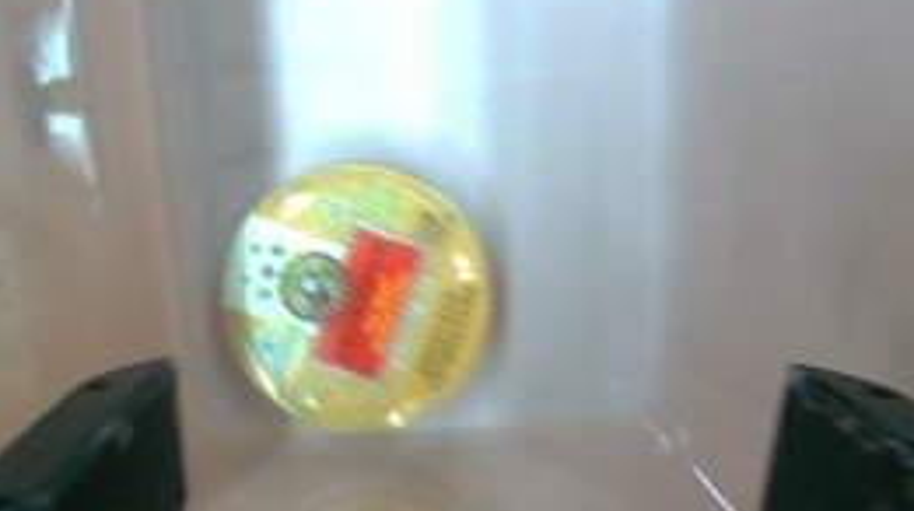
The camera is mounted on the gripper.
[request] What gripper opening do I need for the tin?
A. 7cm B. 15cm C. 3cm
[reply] A
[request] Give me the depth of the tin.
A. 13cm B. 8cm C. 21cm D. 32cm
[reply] C
